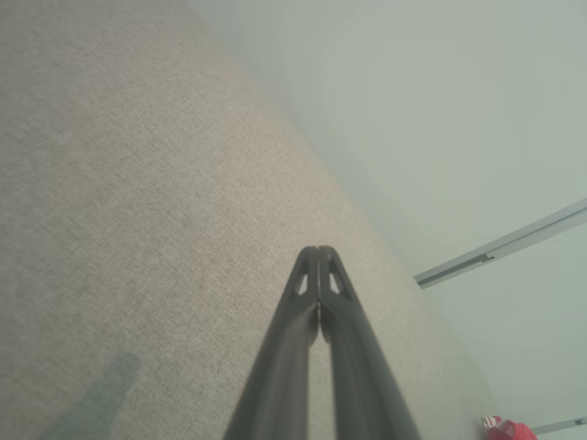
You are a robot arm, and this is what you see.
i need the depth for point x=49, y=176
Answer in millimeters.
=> 153mm
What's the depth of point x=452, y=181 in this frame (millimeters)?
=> 686mm
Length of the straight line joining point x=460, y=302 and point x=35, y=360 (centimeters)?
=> 102.9cm
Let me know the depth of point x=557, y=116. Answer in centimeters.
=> 57.5cm
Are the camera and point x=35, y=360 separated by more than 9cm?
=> yes
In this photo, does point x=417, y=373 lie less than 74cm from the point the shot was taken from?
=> yes
